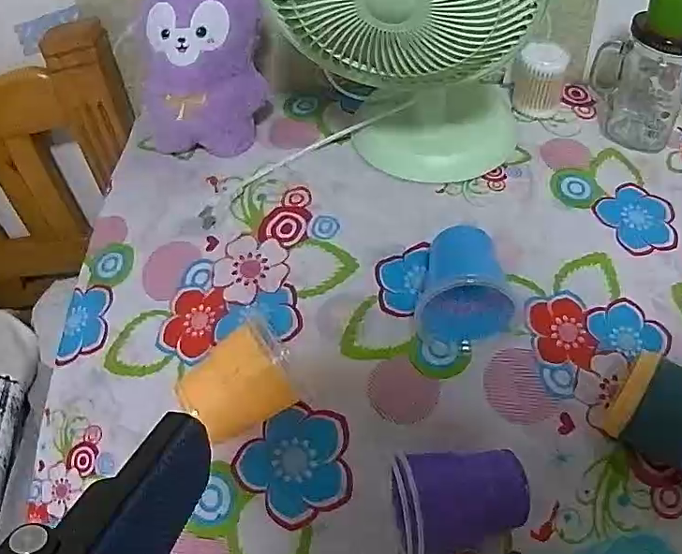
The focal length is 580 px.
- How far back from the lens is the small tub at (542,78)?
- roughly 56 centimeters
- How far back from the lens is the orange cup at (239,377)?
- roughly 37 centimeters
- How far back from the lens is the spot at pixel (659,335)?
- roughly 42 centimeters
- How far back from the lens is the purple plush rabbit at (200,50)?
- roughly 52 centimeters
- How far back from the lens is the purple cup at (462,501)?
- roughly 30 centimeters
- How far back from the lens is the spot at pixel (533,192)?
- roughly 53 centimeters
